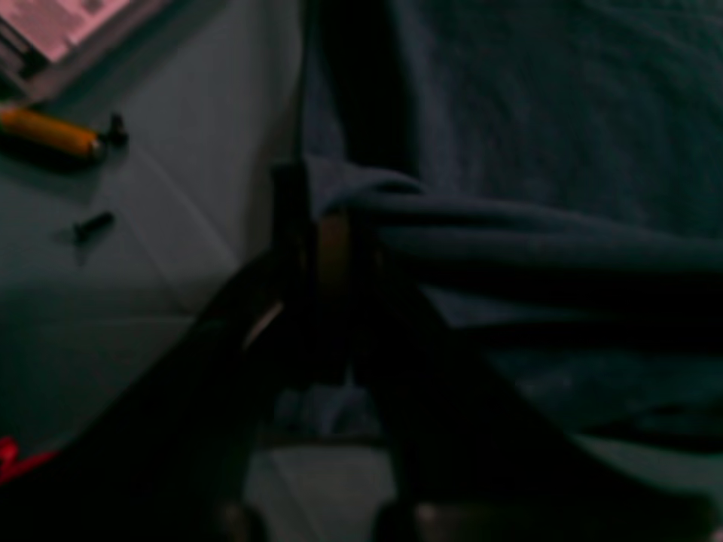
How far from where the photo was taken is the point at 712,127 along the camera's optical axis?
208 mm

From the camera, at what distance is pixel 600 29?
213mm

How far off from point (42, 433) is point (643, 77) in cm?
31.5

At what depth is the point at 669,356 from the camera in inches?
6.72

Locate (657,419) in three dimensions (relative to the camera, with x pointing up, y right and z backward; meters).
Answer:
(-0.059, 0.117, -0.170)

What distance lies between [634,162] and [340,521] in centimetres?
20.7

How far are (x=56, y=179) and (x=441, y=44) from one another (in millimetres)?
186

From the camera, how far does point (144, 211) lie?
0.572 feet

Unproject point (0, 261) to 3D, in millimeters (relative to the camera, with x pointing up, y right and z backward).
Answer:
(4, -155, -163)

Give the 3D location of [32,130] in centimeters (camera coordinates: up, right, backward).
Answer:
(6.1, -14.4, -16.7)

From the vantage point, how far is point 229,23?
7.75 inches

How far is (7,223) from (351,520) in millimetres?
193

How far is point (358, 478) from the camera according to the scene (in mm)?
164

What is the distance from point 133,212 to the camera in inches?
6.84

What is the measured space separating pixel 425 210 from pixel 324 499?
0.121 metres

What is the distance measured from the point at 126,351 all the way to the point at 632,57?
27.4 cm

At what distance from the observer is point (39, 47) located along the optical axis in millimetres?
169

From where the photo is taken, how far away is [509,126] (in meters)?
0.191
